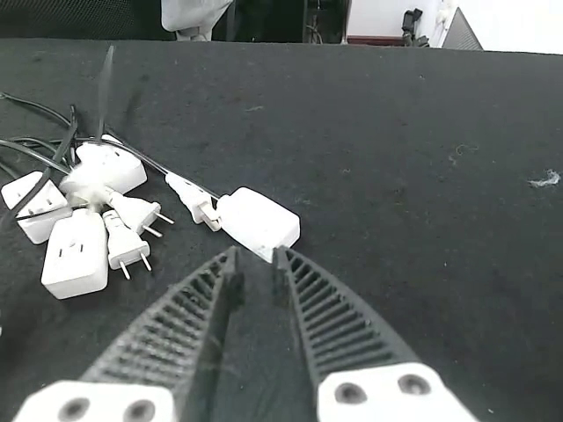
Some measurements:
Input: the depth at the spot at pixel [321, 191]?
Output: approximately 28.5 centimetres
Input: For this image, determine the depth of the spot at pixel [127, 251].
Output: approximately 24.1 centimetres
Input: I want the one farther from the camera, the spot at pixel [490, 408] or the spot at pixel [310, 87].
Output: the spot at pixel [310, 87]
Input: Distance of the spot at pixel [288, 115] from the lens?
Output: approximately 33.7 centimetres
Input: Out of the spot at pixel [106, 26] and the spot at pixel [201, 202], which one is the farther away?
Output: the spot at pixel [106, 26]
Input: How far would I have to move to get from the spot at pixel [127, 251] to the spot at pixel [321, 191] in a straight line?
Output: approximately 13.5 centimetres
